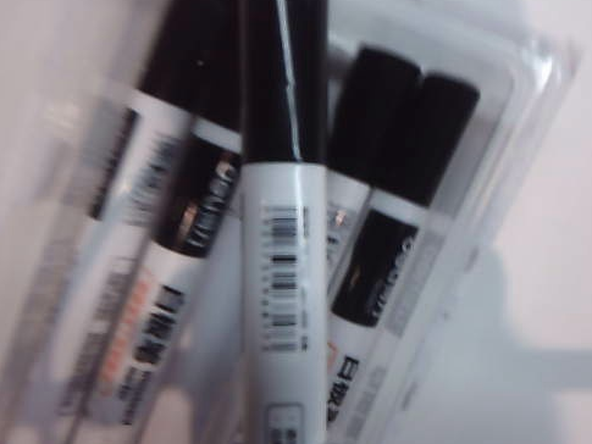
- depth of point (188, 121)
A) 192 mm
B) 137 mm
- B
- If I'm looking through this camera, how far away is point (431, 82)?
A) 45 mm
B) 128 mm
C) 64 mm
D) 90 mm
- B
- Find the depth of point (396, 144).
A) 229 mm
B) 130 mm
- B
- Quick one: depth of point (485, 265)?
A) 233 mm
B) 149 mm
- B
